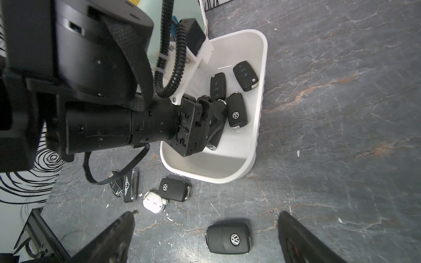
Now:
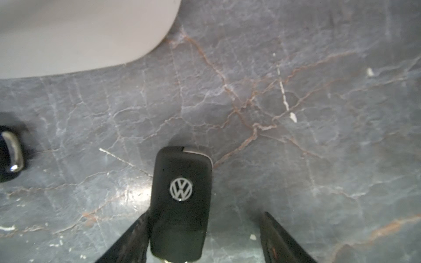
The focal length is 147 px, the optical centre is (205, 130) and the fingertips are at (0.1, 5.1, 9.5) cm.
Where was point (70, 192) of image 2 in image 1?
[195, 216]
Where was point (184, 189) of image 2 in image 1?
[236, 240]
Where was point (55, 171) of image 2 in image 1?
[193, 205]
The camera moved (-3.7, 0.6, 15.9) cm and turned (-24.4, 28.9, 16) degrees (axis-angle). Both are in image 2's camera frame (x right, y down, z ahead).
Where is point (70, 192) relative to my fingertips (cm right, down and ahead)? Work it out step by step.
In image 1: (195, 216)
Lens distortion: small, but non-square pixels can throw off triangulation
Estimated depth ≈ 9.8 cm
Right of the camera ≈ -9.0 cm
Down from the camera ≈ 3.8 cm
Offset = (right, down, depth) − fingertips = (-9.0, 3.8, 9.8) − (0.1, 5.1, 9.5) = (-9.1, -1.3, 0.3) cm
Between the fingers? no
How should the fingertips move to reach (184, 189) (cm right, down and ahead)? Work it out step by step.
In image 1: (236, 240)
Lens distortion: small, but non-square pixels can throw off triangulation
Estimated depth ≈ 7.7 cm
Right of the camera ≈ -1.1 cm
Down from the camera ≈ 2.9 cm
Offset = (right, down, depth) − fingertips = (-1.1, 2.9, 7.7) − (0.1, 5.1, 9.5) = (-1.2, -2.2, -1.8) cm
Between the fingers? no
